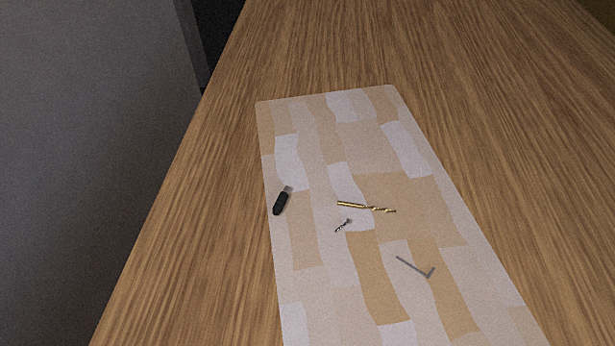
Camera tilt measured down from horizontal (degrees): 47
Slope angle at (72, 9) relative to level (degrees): 90
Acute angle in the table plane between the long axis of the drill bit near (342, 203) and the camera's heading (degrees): 75
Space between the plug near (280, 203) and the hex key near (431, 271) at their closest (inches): 6.0
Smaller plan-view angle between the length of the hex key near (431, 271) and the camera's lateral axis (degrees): 40
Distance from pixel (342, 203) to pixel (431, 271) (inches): 5.4
